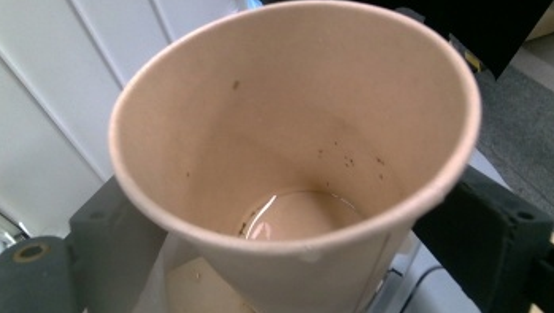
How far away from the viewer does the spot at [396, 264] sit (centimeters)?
11.8 cm
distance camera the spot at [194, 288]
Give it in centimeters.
25.5 cm
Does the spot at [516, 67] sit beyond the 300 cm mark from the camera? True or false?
false
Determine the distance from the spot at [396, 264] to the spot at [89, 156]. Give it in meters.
0.136 m
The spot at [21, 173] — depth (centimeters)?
13.4 cm
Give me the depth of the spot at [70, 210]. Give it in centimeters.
15.3 cm
